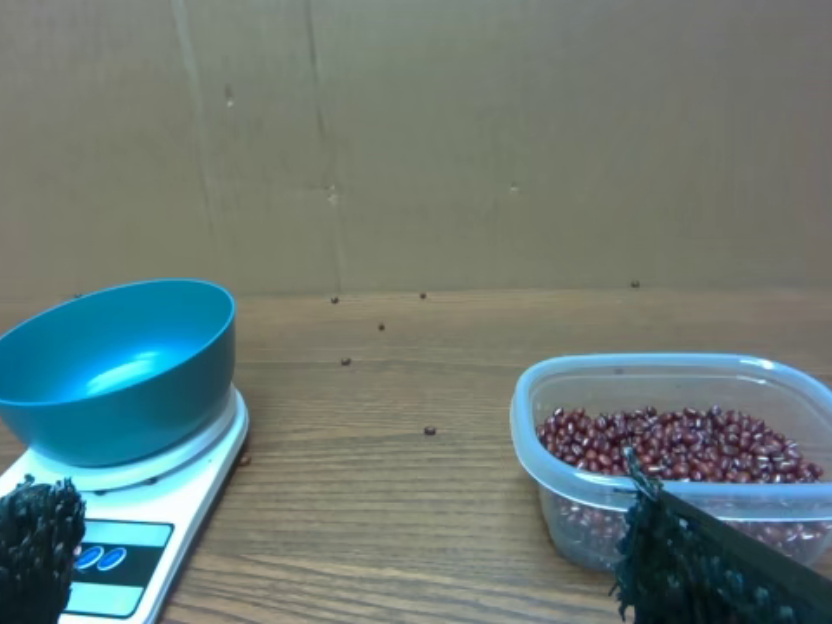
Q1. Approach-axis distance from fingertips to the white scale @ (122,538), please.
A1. 6.4 inches

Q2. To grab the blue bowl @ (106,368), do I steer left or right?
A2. left

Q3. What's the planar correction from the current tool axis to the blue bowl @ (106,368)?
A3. left 7.8 inches; down 6.0 inches

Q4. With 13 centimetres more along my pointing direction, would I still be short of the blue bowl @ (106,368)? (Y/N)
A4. Y

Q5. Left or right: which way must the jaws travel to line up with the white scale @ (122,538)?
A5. left

